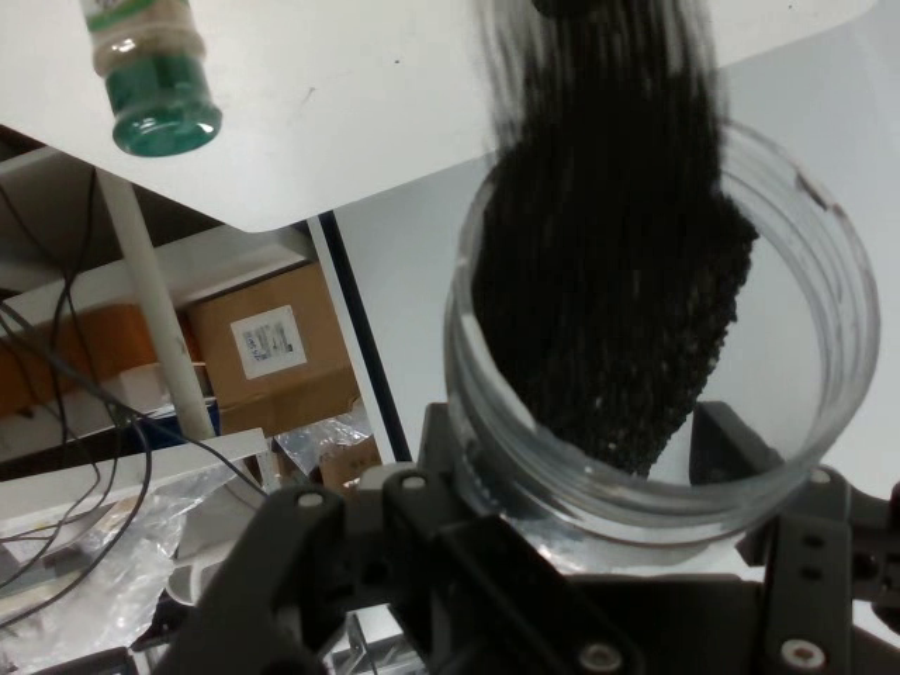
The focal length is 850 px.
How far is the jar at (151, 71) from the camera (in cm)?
28.6
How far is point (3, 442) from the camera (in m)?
1.309
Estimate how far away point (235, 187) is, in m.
0.673
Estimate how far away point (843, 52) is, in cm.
80.4
